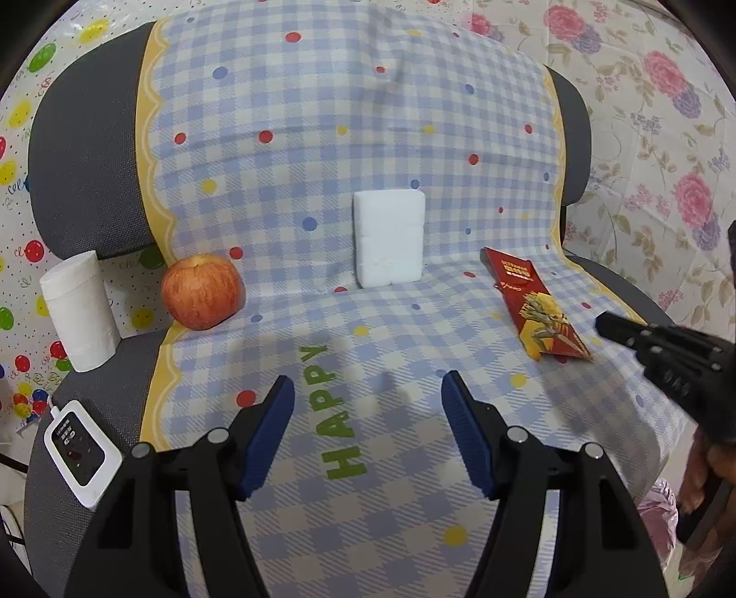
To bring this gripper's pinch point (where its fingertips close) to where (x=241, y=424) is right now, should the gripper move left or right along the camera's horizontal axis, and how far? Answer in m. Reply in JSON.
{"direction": "left", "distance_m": 0.041}

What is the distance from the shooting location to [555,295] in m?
0.303

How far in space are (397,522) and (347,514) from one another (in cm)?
2.7

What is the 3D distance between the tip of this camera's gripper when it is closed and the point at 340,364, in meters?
0.078

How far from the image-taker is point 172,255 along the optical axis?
241 millimetres

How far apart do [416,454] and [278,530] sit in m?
0.091

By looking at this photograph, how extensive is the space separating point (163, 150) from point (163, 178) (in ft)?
0.092

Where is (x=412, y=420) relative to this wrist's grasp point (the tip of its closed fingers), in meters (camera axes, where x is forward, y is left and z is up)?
(0.036, -0.029, -0.034)

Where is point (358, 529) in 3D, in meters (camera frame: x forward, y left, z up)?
(0.115, 0.004, -0.114)

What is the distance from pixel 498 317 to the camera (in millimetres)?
249

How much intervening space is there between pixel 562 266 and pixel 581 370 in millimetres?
245

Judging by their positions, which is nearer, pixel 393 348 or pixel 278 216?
pixel 393 348

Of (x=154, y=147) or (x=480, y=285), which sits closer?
(x=154, y=147)

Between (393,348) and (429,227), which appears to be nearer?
(393,348)

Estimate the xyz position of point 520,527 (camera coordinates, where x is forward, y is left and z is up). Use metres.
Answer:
(0.041, -0.033, -0.047)

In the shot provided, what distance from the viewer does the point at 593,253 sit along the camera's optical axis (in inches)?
19.12

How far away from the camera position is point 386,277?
11.82 inches

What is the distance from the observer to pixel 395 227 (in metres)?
0.273

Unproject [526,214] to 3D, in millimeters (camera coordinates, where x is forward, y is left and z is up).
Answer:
(368, -245, 148)

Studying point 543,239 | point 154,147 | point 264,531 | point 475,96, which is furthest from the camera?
point 543,239

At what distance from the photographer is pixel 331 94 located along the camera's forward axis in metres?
0.205

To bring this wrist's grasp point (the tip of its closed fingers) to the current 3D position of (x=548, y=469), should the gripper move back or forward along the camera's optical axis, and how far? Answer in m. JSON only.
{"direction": "back", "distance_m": 0.070}

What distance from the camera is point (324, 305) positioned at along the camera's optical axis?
0.265 m

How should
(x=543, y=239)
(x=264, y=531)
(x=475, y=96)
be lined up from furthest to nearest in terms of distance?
1. (x=543, y=239)
2. (x=475, y=96)
3. (x=264, y=531)

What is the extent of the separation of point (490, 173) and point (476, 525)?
375 mm

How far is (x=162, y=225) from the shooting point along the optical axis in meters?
0.216

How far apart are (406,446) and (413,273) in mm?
198
